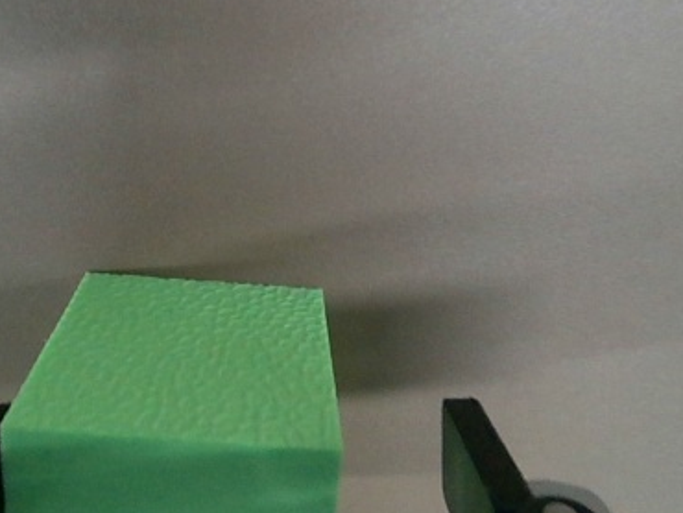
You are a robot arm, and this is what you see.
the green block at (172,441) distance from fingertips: 0.043 metres
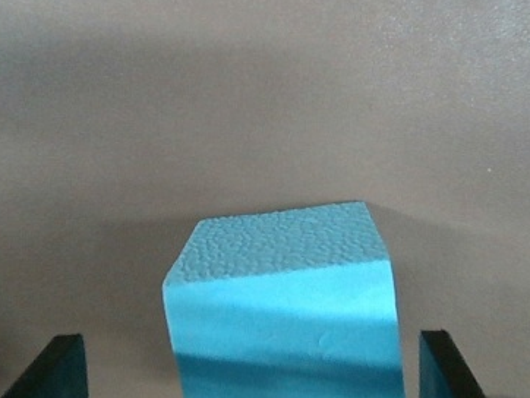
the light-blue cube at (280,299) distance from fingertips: 0.029 metres
